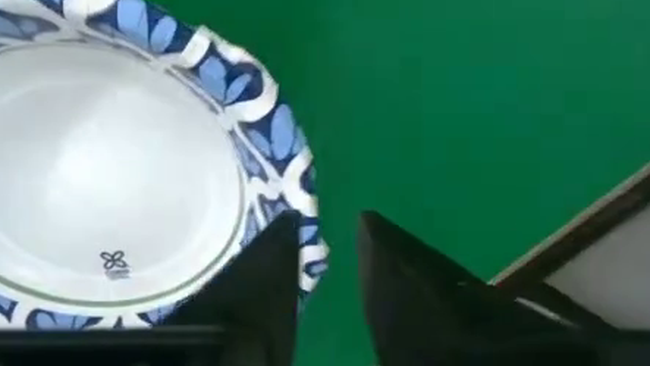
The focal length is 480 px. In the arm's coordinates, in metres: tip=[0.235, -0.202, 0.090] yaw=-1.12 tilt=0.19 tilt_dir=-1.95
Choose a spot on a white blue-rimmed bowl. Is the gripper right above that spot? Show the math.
White blue-rimmed bowl: pixel (62, 155)
Where the gripper would land: (297, 131)
Error right in the picture ~ -0.096 m
Error up in the picture ~ -0.031 m
Picture right, in the arm's axes = (cos(yaw), sin(yaw)) = (cos(-1.12), sin(-1.12)) = (0.436, -0.900)
Picture up, in the arm's axes = (-sin(yaw), cos(yaw)) = (0.900, 0.436)
Move = error right * picture right + error up * picture up = -0.096 * (0.436, -0.900) + (-0.031) * (0.900, 0.436) = (-0.070, 0.073) m
Goal = tip + move = (0.235, -0.202) + (-0.070, 0.073) = (0.165, -0.129) m
Length of the move = sqrt((-0.070)**2 + 0.073**2) = 0.101 m
Lined up (within 0.02 m)? 0.101 >= 0.02, so no
